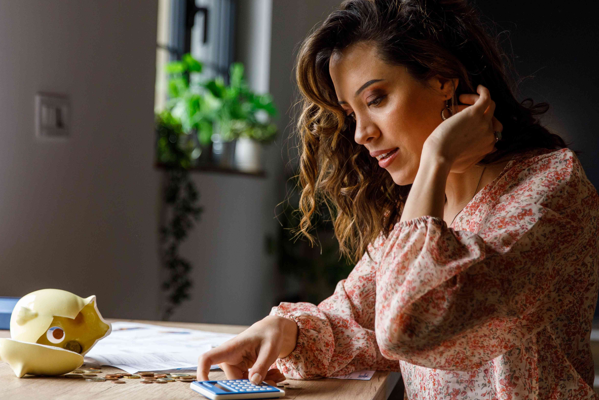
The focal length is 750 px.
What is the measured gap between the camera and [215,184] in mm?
3365

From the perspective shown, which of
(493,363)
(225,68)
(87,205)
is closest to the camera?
(493,363)

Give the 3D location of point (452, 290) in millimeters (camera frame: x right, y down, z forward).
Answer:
(169, 100, 839)

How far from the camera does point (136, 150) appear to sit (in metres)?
2.47

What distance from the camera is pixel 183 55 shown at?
11.2ft

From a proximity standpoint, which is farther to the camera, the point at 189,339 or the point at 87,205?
the point at 87,205

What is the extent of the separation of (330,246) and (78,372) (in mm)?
3460

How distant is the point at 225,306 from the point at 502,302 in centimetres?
284

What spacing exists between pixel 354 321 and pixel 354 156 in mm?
359

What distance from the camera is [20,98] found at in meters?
1.79

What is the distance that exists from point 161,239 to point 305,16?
239cm

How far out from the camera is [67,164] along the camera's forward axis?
6.62ft

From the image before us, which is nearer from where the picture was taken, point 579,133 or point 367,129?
point 367,129

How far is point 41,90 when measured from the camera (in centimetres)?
188

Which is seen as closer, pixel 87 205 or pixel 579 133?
pixel 87 205

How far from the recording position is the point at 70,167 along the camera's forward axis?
6.67 feet

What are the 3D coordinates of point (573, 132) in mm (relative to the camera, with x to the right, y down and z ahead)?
(1504, -371, 4253)

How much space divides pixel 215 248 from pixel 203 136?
1.69 ft

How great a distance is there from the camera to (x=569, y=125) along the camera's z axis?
424cm

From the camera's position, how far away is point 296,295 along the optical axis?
4561 mm

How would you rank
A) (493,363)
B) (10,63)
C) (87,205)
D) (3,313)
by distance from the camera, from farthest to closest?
1. (87,205)
2. (10,63)
3. (3,313)
4. (493,363)

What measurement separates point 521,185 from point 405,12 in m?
0.35

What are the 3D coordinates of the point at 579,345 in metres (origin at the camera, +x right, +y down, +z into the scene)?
(0.38, 0.20, 1.05)
